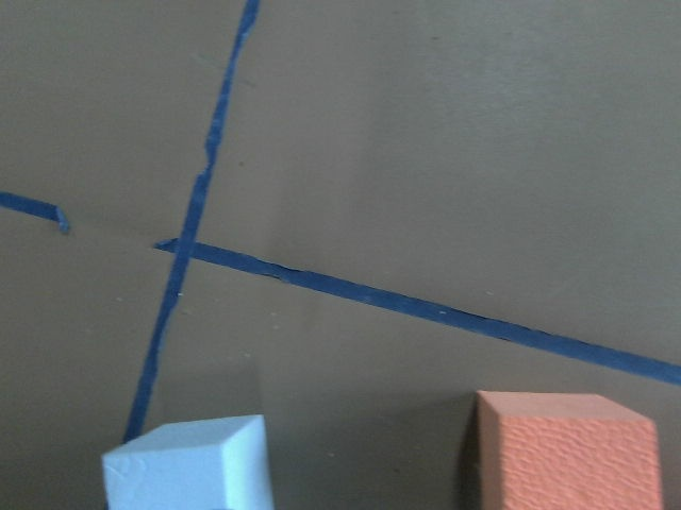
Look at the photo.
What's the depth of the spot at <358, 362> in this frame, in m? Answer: 0.275 m
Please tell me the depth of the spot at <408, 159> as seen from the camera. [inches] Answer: 11.1 in
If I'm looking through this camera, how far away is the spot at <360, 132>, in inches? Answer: 11.4 in
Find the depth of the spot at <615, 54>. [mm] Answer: 272 mm
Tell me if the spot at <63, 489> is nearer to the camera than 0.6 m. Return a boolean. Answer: True
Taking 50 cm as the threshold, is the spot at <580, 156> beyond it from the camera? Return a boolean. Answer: False
